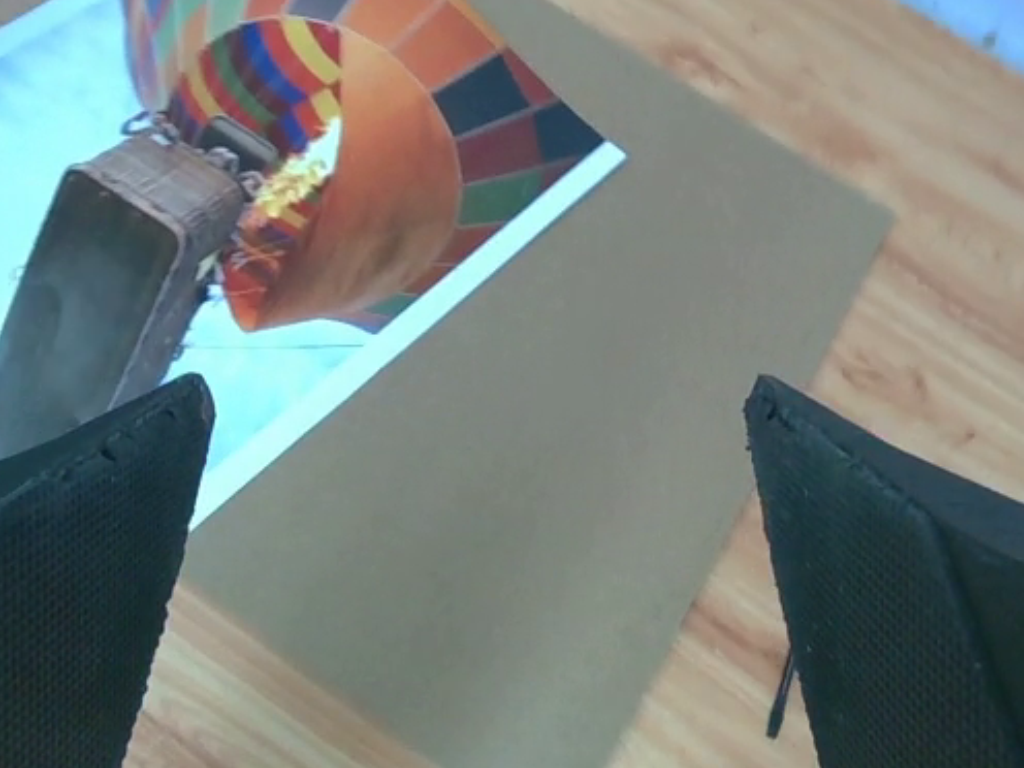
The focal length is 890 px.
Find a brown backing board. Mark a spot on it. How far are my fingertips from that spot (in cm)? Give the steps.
Where the fingertips would meet: at (477, 397), depth ≈ 14.9 cm
Brown backing board: at (463, 554), depth ≈ 43.9 cm
Forward = object depth - fingertip depth = 43.9 - 14.9 = 29.0 cm
Right of the fingertips ≈ -1.8 cm
Down from the fingertips ≈ 11.6 cm
Distance = √(forward² + right² + down²) = √(29.0² + (-1.8)² + 11.6²) = 31.3 cm
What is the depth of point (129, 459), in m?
0.117
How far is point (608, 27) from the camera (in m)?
0.589
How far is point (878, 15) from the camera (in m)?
0.624
